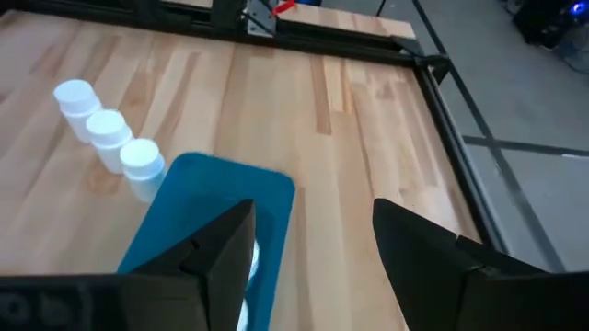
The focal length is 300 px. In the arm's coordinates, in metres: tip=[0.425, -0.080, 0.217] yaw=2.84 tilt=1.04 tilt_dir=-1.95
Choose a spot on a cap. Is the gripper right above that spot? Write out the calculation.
Cap: at (142, 159)
Spot straight below the gripper: (272, 330)
Offset right in the picture ≈ -0.140 m
Offset up in the picture ≈ 0.131 m
Picture right, in the arm's axes = (cos(yaw), sin(yaw)) = (cos(2.84), sin(2.84)) = (-0.955, 0.297)
Picture up, in the arm's axes = (-sin(yaw), cos(yaw)) = (-0.297, -0.955)
Move = offset right * picture right + offset up * picture up = -0.140 * (-0.955, 0.297) + 0.131 * (-0.297, -0.955) = (0.095, -0.167) m
Goal = tip + move = (0.425, -0.080) + (0.095, -0.167) = (0.520, -0.247) m
Length of the move = sqrt(0.095^2 + (-0.167)^2) = 0.192 m
Lined up (within 0.02 m)? 0.192 >= 0.02, so no
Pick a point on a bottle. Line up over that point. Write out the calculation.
Bottle: at (109, 130)
Spot straight below the gripper: (272, 330)
Offset right in the picture ≈ -0.181 m
Offset up in the picture ≈ 0.162 m
Picture right, in the arm's axes = (cos(yaw), sin(yaw)) = (cos(2.84), sin(2.84)) = (-0.955, 0.297)
Picture up, in the arm's axes = (-sin(yaw), cos(yaw)) = (-0.297, -0.955)
Move = offset right * picture right + offset up * picture up = -0.181 * (-0.955, 0.297) + 0.162 * (-0.297, -0.955) = (0.125, -0.208) m
Goal = tip + move = (0.425, -0.080) + (0.125, -0.208) = (0.550, -0.288) m
Length of the move = sqrt(0.125^2 + (-0.208)^2) = 0.243 m
Lined up before moving (within 0.02 m)? 0.243 >= 0.02, so no
